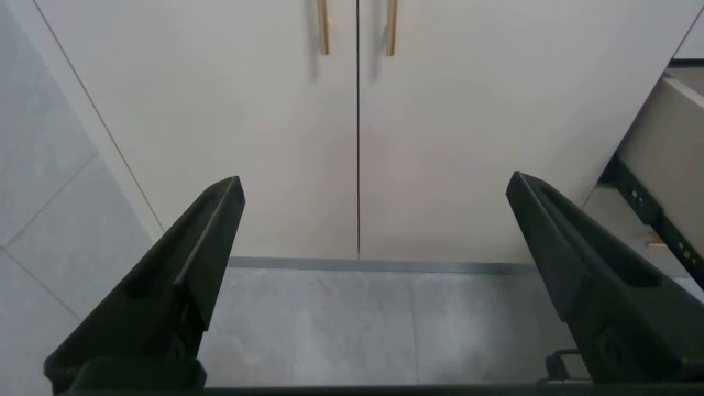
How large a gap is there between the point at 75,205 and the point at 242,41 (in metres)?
0.393

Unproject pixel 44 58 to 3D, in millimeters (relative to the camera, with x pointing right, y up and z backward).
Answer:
(-440, 208, -513)

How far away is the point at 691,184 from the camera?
457mm

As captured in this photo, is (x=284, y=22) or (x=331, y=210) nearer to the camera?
(x=284, y=22)

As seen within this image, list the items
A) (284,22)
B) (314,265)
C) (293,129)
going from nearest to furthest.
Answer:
(284,22) → (293,129) → (314,265)

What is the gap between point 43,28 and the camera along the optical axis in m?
0.481

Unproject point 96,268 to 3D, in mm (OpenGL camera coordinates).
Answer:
(-453, -118, -637)

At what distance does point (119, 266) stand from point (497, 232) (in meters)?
0.756

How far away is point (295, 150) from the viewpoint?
0.605m

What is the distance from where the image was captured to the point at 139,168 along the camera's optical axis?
25.67 inches

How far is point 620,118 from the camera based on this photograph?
1.751ft

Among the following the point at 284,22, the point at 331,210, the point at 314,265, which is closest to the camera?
the point at 284,22

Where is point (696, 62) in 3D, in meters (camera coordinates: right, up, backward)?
(0.467, 0.189, -0.475)

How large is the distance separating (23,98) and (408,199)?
0.605m

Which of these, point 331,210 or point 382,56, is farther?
point 331,210

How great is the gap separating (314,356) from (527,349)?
1.557ft

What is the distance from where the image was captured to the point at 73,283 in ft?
1.924

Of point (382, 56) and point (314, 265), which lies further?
point (314, 265)

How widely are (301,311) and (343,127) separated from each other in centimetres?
50.5

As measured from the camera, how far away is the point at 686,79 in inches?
19.35

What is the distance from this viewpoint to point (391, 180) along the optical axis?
0.643 m

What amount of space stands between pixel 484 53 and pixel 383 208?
32.5 centimetres

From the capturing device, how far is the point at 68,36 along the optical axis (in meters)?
0.487
